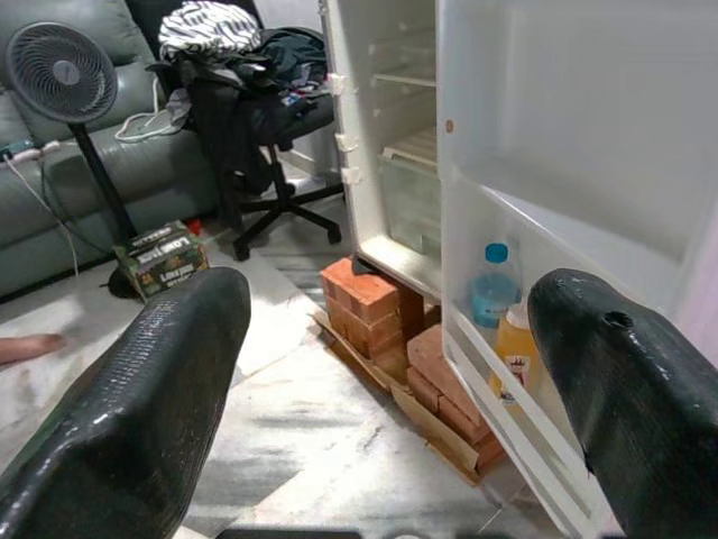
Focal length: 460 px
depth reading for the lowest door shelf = 516 millimetres
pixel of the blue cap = <496, 253>
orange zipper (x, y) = not found
